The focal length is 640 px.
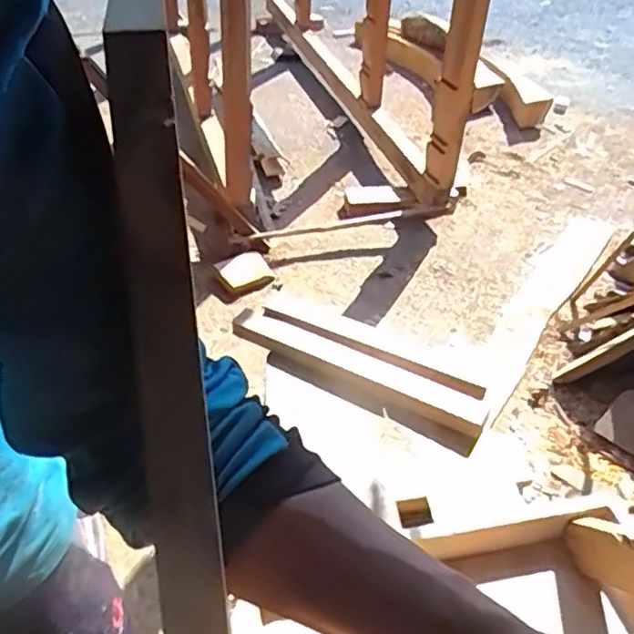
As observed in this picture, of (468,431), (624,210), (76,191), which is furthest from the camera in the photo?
(624,210)

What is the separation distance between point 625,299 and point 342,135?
1.497 m

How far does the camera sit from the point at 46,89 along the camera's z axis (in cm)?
25.5

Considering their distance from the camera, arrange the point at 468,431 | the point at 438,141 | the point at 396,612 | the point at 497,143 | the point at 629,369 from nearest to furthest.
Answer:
the point at 396,612
the point at 468,431
the point at 629,369
the point at 438,141
the point at 497,143

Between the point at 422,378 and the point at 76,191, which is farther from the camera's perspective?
the point at 422,378

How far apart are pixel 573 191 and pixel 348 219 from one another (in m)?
0.918

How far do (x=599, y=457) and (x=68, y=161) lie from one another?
140.7cm

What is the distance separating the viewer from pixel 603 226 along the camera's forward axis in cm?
215.6

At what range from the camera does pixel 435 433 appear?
92.4 centimetres

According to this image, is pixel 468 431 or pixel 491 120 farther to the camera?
pixel 491 120

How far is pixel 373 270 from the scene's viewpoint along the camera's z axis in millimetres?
2007

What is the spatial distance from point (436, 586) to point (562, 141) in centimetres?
261.6

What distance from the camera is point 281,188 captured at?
92.19 inches

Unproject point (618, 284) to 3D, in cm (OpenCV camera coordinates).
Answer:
(87.8, -9.4, 186.7)

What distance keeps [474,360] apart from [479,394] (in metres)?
0.784

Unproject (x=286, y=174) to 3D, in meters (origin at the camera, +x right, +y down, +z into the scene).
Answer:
(-0.112, -0.523, 2.355)

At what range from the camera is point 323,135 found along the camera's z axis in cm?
260.3

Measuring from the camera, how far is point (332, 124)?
269.6 cm

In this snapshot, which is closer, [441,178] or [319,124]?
[441,178]

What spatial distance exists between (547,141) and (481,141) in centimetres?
28.2

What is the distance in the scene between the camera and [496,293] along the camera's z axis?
73.74 inches

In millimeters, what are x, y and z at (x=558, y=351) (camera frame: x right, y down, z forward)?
(643, 91, 1708)

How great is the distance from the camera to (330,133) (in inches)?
102.75
